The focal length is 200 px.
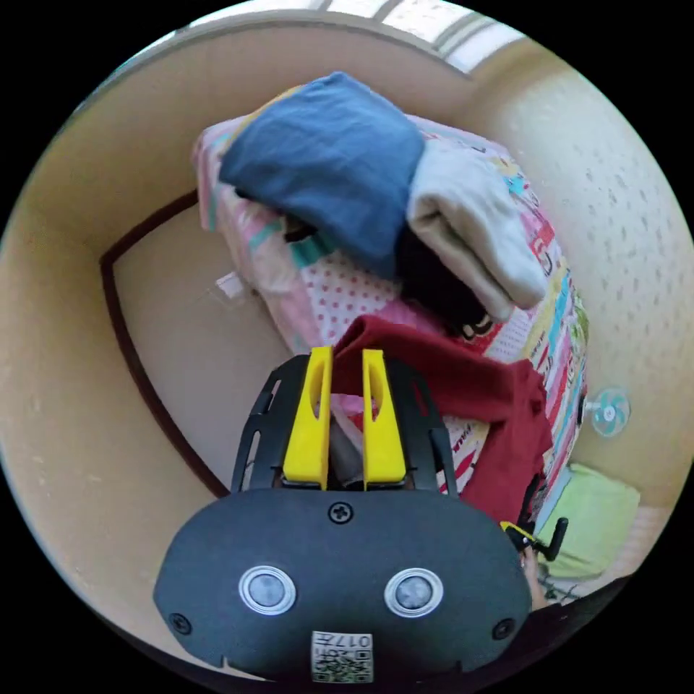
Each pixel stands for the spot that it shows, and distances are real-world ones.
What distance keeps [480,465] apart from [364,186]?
51.3 cm

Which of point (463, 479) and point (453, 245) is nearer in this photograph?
point (453, 245)

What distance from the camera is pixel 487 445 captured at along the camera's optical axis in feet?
1.177

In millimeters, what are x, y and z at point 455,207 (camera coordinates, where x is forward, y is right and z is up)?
(151, 101, 141)

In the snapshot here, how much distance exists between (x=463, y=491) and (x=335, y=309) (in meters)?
0.434

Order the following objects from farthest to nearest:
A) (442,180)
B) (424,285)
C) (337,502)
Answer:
(424,285) → (442,180) → (337,502)

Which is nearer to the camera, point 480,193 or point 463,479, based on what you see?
point 480,193

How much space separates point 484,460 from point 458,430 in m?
0.132

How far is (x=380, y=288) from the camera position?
0.842ft

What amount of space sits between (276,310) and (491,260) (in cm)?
26.7

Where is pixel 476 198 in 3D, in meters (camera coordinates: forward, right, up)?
(0.155, 0.133, 0.166)

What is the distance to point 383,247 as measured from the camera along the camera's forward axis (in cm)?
20.0

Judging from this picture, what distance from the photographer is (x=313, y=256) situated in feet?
0.714

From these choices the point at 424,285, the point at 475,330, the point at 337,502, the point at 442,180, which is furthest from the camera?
the point at 475,330

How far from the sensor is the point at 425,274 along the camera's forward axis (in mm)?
230

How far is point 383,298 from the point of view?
0.260 meters

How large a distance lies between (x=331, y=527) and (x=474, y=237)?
249 millimetres

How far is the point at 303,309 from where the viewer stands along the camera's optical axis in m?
0.226

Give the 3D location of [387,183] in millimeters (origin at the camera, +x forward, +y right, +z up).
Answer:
(168, 38, 180)

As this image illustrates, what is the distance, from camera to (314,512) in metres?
0.046

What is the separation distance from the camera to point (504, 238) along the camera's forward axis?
0.176 meters

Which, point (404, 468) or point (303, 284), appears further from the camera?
point (303, 284)

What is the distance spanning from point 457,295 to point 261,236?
261mm
